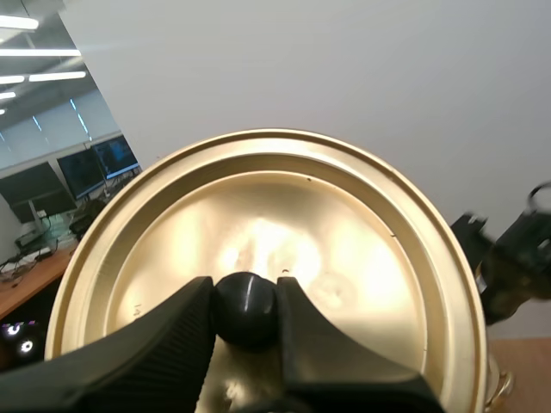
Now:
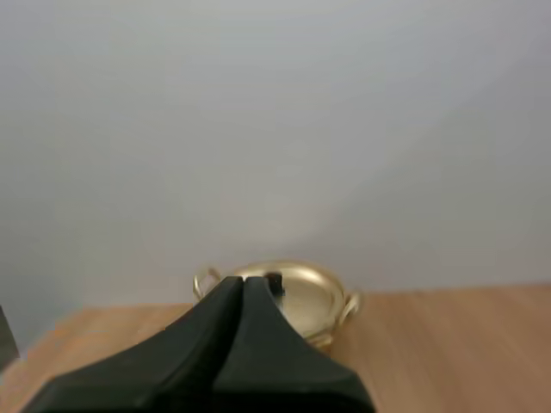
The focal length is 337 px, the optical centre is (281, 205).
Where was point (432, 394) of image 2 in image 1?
out of view
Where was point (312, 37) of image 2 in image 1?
[445, 175]
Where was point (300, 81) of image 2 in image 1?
[439, 205]
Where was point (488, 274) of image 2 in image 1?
out of view
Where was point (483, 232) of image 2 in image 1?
out of view
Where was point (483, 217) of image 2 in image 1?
out of view
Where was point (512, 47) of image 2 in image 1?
out of view
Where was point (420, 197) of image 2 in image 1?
out of view
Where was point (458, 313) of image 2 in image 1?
out of view
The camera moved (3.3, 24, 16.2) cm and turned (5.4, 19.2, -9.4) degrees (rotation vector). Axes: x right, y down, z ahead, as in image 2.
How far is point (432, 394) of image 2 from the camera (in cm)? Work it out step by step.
In image 1: out of view, so can't triangulate
Estimated depth ≈ 31.9 cm
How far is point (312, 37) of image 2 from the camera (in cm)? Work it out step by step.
In image 1: (445, 175)
Lens distortion: small
Corrected for the turn = (445, 175) rotated by (-5.4, -19.2, 9.4) degrees = (321, 224)
Disparity in y = 224 - 37 = 187 px
Pixels from centre = 224 - 205 = 19 px
Depth = (focal length · move down - pixels from centre · move ahead) / disparity = (337 · 24 - 19 · 16.2) / 187 = (8088 - 307.8) / 187 = 7780.2 / 187 = 41.6 cm
